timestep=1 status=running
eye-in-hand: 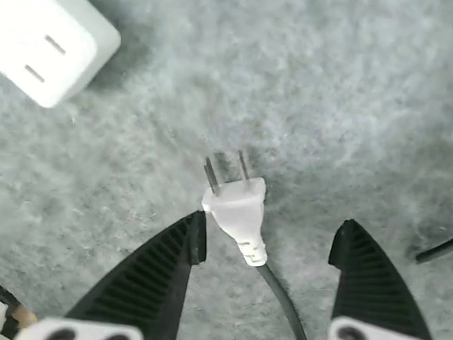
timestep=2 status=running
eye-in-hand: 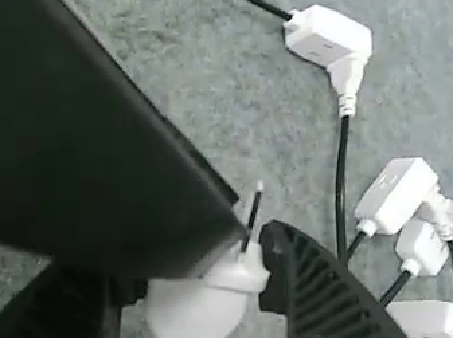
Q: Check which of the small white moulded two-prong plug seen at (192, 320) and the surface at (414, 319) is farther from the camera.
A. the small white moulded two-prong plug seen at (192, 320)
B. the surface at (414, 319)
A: B. the surface at (414, 319)
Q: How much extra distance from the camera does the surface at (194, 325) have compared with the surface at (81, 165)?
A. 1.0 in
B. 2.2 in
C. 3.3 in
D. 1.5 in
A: B. 2.2 in
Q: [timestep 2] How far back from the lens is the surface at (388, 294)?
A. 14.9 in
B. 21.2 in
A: A. 14.9 in
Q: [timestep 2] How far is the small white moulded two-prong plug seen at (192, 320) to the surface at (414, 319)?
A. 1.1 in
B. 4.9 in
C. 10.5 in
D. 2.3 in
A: C. 10.5 in
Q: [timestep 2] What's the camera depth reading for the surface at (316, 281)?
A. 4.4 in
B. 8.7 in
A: A. 4.4 in
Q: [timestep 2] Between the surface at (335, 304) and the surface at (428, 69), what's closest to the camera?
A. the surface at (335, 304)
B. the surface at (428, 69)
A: A. the surface at (335, 304)
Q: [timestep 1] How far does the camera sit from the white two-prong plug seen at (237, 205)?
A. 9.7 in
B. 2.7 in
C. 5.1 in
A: C. 5.1 in
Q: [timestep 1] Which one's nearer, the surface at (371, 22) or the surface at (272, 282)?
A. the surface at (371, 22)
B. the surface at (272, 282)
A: A. the surface at (371, 22)
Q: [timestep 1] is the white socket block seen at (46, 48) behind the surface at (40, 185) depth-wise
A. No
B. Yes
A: A. No
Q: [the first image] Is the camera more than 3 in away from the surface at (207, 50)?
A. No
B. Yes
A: B. Yes
